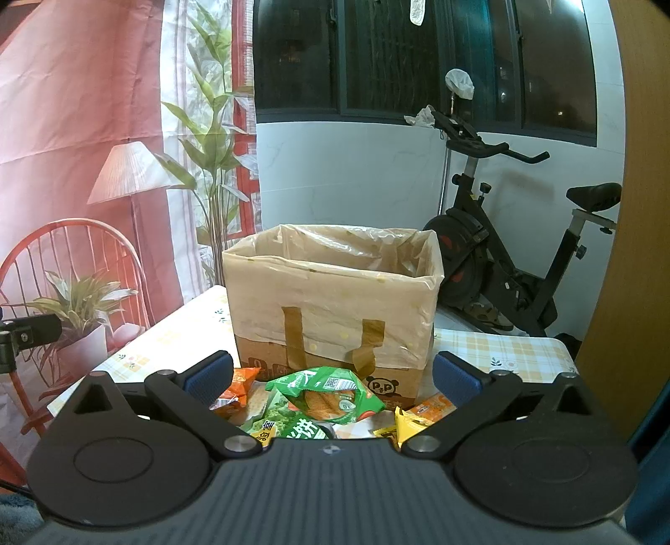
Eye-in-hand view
Prompt: Distance of the point at (513, 239) from the lens?
(A) 139cm
(B) 79cm
Response: (A) 139cm

Prompt: Say whether the point at (76, 324) sits closer to the lens than the point at (596, 308) does.
(A) No
(B) Yes
Response: (B) Yes

Prompt: Compared with the point at (499, 297), is the point at (417, 226) farther from the camera?
(A) Yes
(B) No
Response: (A) Yes

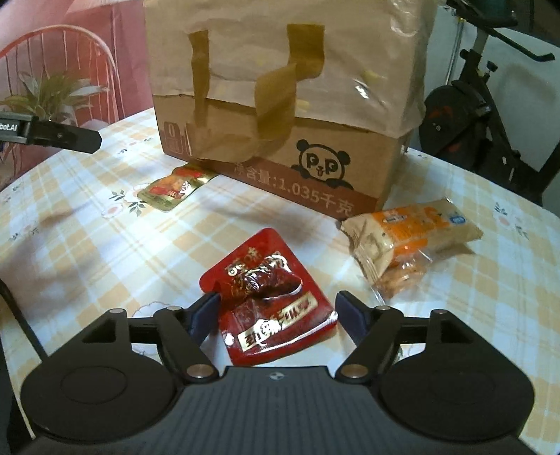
Prompt: Distance of the point at (323, 98) from the lens?
(A) 17cm
(B) 10cm
Response: (A) 17cm

Prompt: Say whether the point at (135, 183) sits closer to the lens than the point at (259, 332) does.
(A) No
(B) Yes
Response: (A) No

Prompt: Compared with the point at (393, 411), is the point at (492, 209) farther from the camera?
(A) Yes
(B) No
Response: (A) Yes

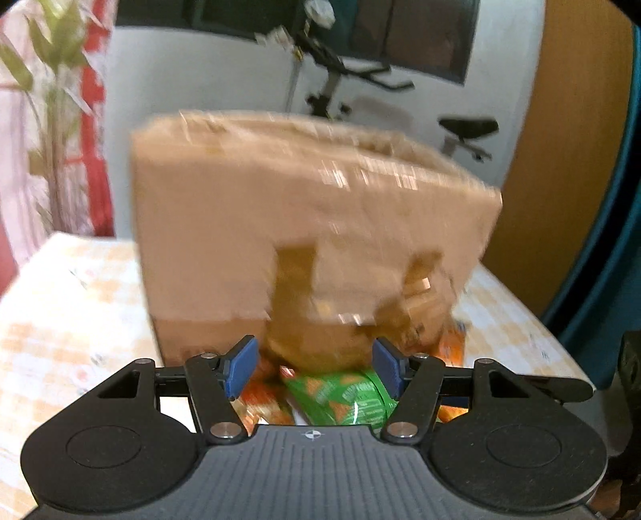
Prompt: Distance of the point at (84, 274) from the lens?
(A) 35cm
(B) 144cm
(C) 71cm
Response: (A) 35cm

Prompt: Say whether the point at (299, 361) sits closer to the lens than the point at (317, 51) does.
(A) No
(B) Yes
Response: (B) Yes

Prompt: Compared with the point at (389, 334), is the point at (257, 91) farther from the camera?
(A) Yes
(B) No
Response: (A) Yes

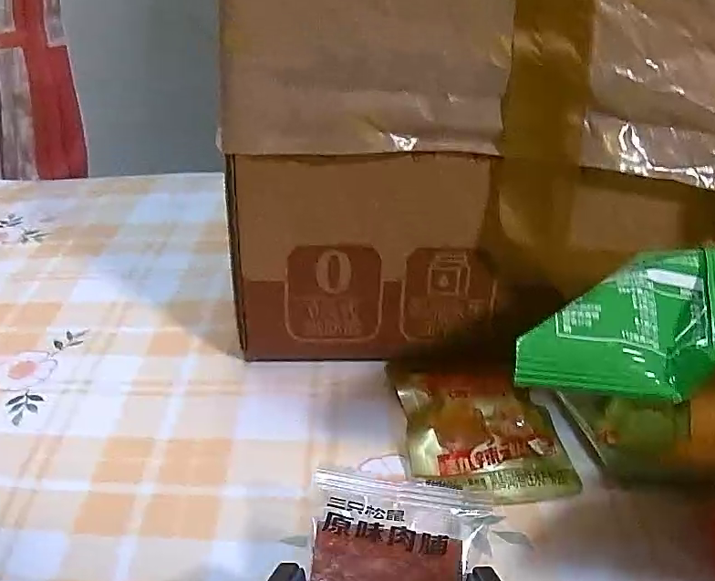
Prompt: Distance of the point at (336, 349) from the lens?
(A) 28cm
(B) 15cm
Response: (A) 28cm

Prompt: Say whether the point at (404, 527) sits closer to the lens than the point at (173, 130) does.
(A) No
(B) Yes
Response: (B) Yes

Prompt: Compared with the point at (294, 429), is the point at (649, 257) farther from the camera?
(A) Yes
(B) No
Response: (B) No

